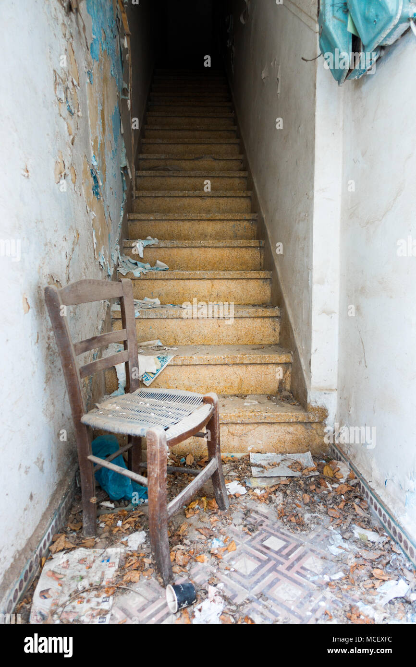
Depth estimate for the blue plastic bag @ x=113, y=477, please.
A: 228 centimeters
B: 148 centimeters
B

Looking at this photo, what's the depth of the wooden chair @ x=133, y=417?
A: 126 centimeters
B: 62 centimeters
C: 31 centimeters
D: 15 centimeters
A

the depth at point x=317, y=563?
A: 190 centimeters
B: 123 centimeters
B

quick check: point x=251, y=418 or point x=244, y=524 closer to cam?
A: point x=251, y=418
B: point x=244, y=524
B

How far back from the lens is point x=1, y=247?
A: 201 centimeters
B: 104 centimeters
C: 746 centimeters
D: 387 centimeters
B

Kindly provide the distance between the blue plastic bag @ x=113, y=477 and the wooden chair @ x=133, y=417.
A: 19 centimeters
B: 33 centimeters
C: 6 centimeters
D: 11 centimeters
B

